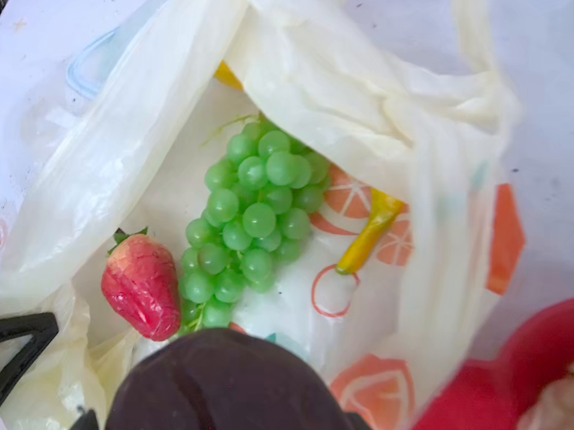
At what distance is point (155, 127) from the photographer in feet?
0.58

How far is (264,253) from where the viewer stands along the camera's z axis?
0.22m

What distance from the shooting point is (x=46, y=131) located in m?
0.34

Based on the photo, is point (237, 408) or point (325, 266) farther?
point (325, 266)

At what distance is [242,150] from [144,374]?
0.533 ft

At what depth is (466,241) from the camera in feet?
0.50

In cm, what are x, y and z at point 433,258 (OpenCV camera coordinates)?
(5.1, 1.5, 14.5)

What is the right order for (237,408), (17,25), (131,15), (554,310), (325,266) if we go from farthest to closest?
1. (17,25)
2. (131,15)
3. (325,266)
4. (554,310)
5. (237,408)

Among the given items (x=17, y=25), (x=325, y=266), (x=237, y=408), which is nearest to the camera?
(x=237, y=408)

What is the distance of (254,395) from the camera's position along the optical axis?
7.7 centimetres

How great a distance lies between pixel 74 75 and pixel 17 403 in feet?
0.99

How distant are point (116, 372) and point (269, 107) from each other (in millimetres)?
199

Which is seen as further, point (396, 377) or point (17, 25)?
point (17, 25)

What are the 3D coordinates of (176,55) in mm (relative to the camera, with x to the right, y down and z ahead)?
(-53, -70, 170)

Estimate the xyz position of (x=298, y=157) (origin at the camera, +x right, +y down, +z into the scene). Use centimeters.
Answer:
(0.5, -3.0, 21.5)

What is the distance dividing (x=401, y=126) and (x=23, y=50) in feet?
1.43

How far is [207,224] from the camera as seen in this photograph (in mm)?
226

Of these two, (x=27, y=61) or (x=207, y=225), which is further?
(x=27, y=61)

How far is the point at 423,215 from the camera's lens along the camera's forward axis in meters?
0.15

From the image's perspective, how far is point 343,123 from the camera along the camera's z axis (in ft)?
0.62

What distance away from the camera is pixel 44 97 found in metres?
0.35

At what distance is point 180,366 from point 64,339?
0.19m
